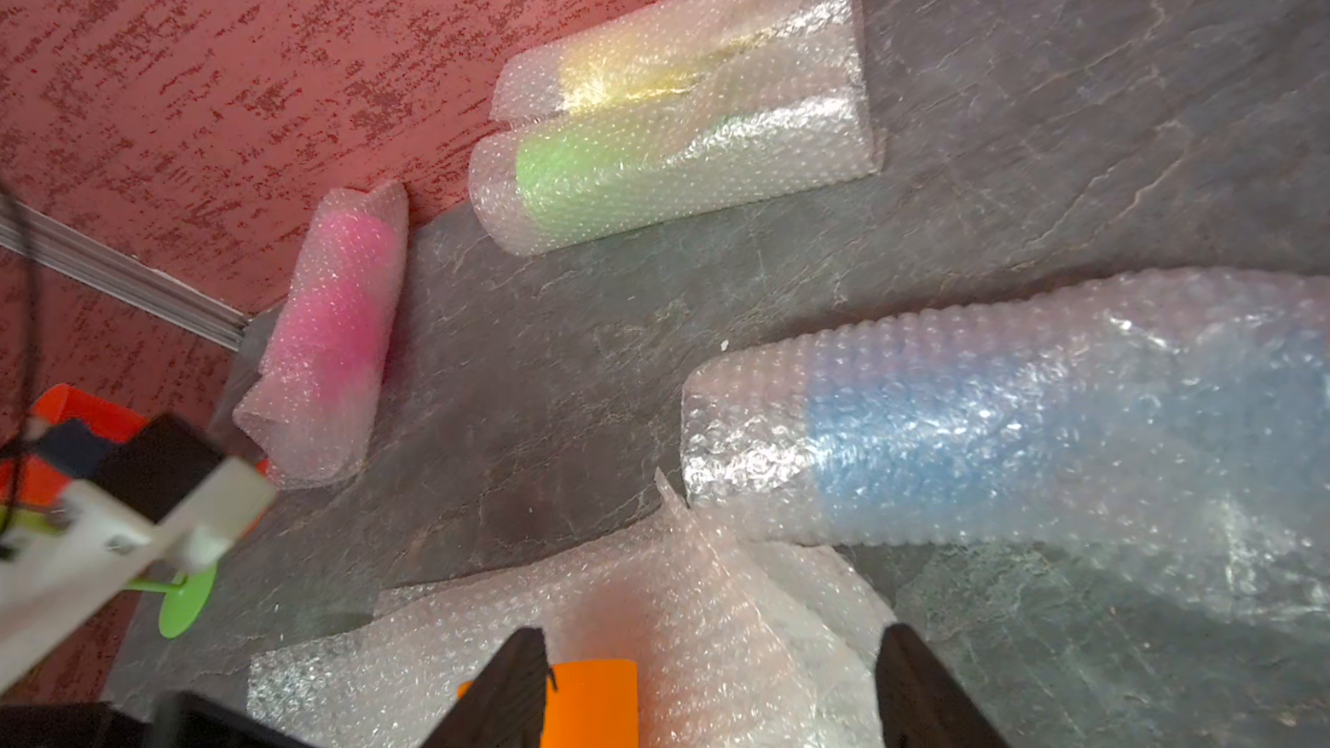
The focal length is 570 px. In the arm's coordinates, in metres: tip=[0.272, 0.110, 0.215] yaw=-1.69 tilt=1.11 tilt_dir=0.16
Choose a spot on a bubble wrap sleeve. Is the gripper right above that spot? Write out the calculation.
Bubble wrap sleeve: pixel (1045, 440)
Going straight down, the gripper lands at: (932, 710)
Offset right in the image ≈ 0.066 m
Offset up in the image ≈ 0.076 m
Image right, in the arm's axes = (cos(yaw), sin(yaw)) = (cos(-1.69), sin(-1.69)) = (-0.119, -0.993)
Image up, in the arm's axes = (-sin(yaw), cos(yaw)) = (0.993, -0.119)
Move = offset right × image right + offset up × image up = 0.066 × (-0.119, -0.993) + 0.076 × (0.993, -0.119) = (0.068, -0.075) m
Target = tip + move = (0.272, 0.110) + (0.068, -0.075) = (0.340, 0.035) m
Length of the move = √(0.068² + (-0.075)²) = 0.101 m
Lined up (within 0.02 m)? 0.101 ≥ 0.02, so no
